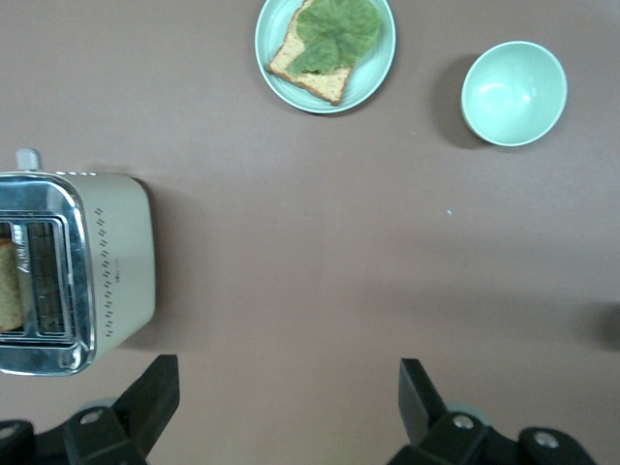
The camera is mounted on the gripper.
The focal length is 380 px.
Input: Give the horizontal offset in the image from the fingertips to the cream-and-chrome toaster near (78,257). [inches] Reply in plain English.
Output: The side offset from the fingertips to the cream-and-chrome toaster near (78,257) works out to 10.6 in left.
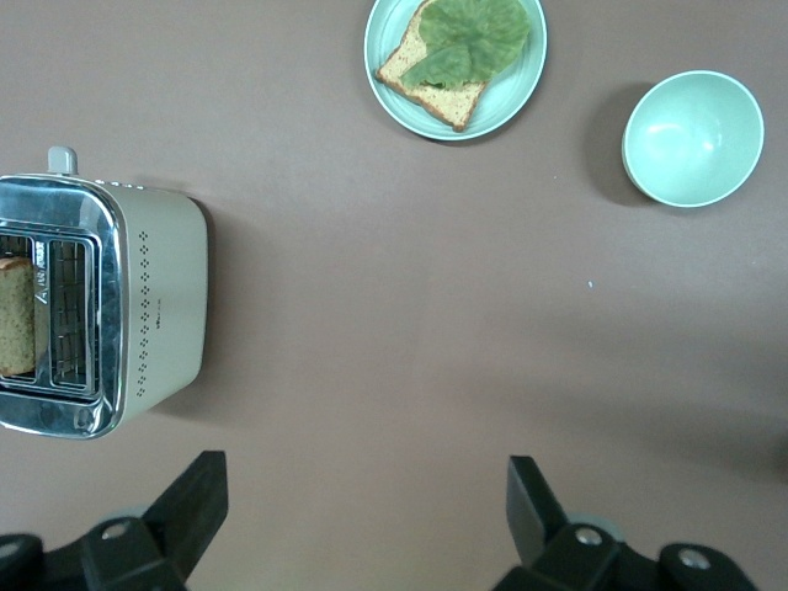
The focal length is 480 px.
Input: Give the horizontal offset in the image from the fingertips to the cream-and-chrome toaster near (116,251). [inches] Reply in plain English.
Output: The side offset from the fingertips to the cream-and-chrome toaster near (116,251) works out to 9.8 in left.
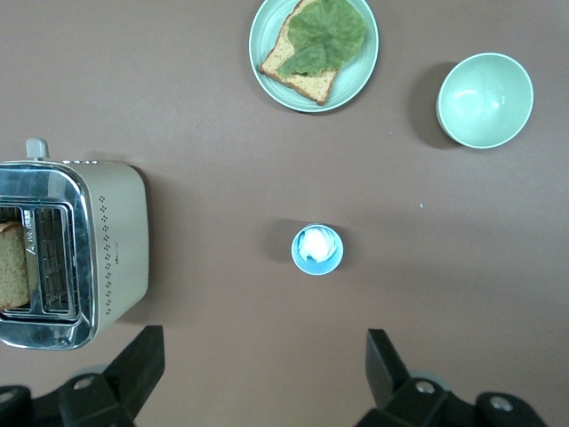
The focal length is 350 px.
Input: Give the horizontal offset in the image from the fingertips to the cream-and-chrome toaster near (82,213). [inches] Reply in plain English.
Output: The side offset from the fingertips to the cream-and-chrome toaster near (82,213) works out to 9.8 in left.
